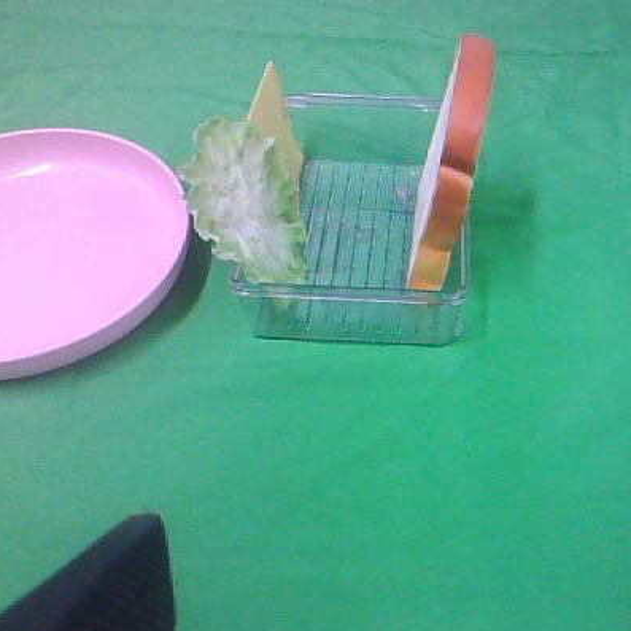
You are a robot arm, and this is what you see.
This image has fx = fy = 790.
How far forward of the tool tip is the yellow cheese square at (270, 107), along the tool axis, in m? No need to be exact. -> 0.43 meters
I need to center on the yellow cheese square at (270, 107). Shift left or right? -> left
